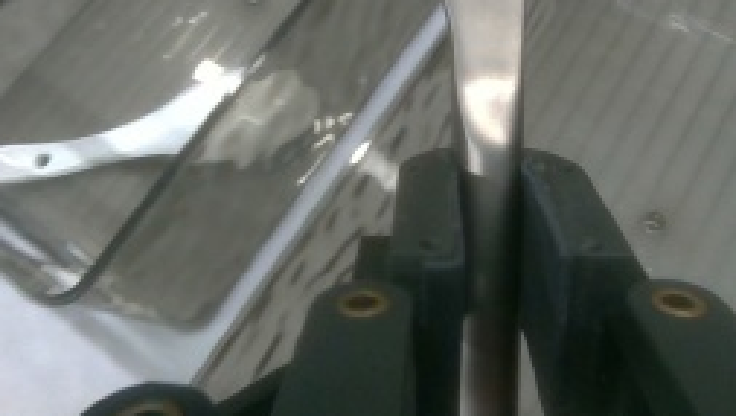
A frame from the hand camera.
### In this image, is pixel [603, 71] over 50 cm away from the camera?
No.

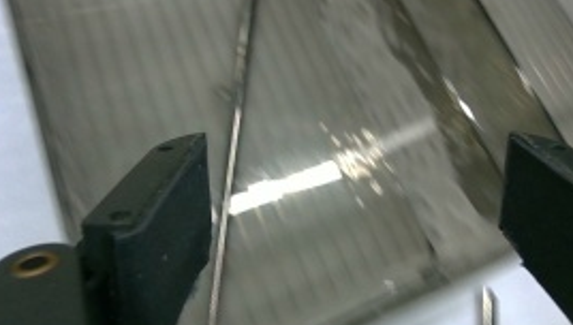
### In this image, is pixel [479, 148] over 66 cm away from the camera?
No.

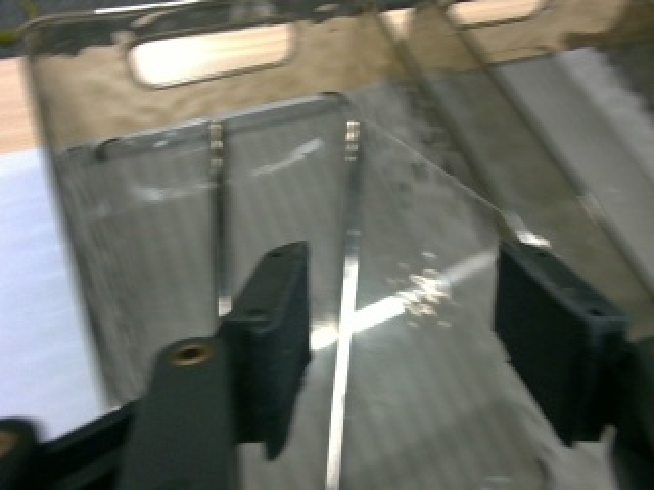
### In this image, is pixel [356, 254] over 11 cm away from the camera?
Yes.

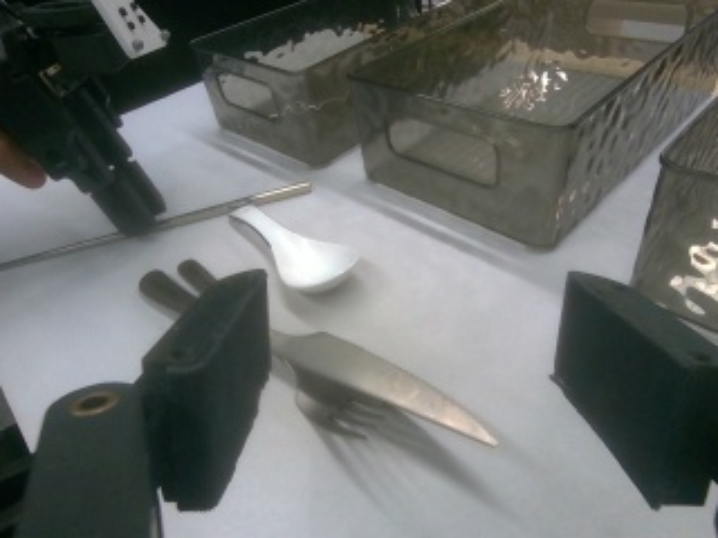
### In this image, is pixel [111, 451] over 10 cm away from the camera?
No.

